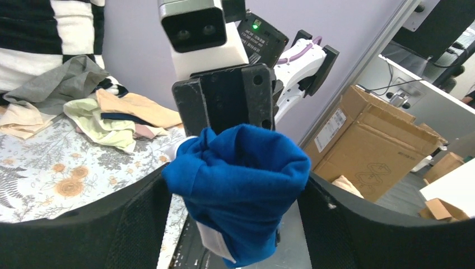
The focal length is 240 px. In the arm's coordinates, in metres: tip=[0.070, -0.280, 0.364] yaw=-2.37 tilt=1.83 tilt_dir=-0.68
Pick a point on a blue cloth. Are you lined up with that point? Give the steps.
Blue cloth: at (236, 173)
Where the gripper would land if lowered straight down: below the picture
Offset right in the picture ≈ -0.010 m
Offset up in the picture ≈ -0.036 m, after correcting for the viewing angle (in raw pixels, the point is above the landing spot)
Picture right, in the arm's axes = (cos(yaw), sin(yaw)) = (cos(-2.37), sin(-2.37)) = (-0.717, -0.697)
Picture up, in the arm's axes = (-sin(yaw), cos(yaw)) = (0.697, -0.717)
Move = offset right × picture right + offset up × picture up = -0.010 × (-0.717, -0.697) + (-0.036) × (0.697, -0.717) = (-0.018, 0.033) m
New position = tip + move = (0.070, -0.280) + (-0.018, 0.033) = (0.052, -0.247) m
Distance to move = √((-0.018)² + 0.033²) = 0.038 m
Lined up (within 0.02 m)? 0.038 ≥ 0.02, so no
